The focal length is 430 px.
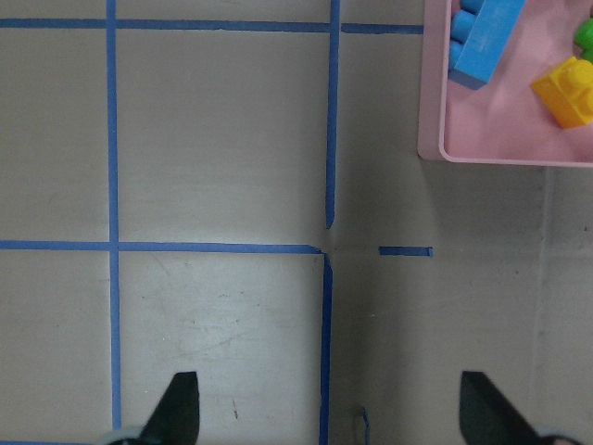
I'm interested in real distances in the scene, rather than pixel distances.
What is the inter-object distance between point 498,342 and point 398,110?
286 millimetres

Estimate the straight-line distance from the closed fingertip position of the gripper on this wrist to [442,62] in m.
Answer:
0.32

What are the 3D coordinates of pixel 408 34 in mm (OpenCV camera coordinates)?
(117, -204, 462)

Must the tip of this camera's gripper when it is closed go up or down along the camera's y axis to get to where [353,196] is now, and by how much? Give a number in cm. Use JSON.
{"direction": "up", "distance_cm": 8.9}

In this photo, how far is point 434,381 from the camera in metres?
0.49

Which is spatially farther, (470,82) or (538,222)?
(538,222)

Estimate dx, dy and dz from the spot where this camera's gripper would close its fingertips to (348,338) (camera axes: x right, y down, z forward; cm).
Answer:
(4.5, 7.3, 33.0)

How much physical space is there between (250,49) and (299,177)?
0.483ft

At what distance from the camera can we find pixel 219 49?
464 mm

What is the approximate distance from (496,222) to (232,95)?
1.062 ft

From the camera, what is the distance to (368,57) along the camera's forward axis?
464 millimetres

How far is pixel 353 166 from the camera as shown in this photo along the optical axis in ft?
1.55

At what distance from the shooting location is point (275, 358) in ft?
1.62

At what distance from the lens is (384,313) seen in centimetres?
48.8

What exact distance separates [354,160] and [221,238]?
0.17 metres

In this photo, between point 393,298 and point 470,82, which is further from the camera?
point 393,298

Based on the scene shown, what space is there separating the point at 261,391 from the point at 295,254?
16.4 centimetres

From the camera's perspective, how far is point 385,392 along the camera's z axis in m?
0.50

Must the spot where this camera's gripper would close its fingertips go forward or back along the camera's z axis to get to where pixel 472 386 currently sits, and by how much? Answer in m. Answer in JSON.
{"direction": "back", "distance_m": 0.025}

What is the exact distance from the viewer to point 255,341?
0.49 meters

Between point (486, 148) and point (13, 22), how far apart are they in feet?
1.74

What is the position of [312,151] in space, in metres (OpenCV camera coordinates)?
(0.015, -0.080, 0.473)

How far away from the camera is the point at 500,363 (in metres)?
0.49

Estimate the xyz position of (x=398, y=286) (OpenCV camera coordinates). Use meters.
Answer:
(0.113, 0.071, 0.485)

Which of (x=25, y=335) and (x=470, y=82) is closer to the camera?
(x=470, y=82)
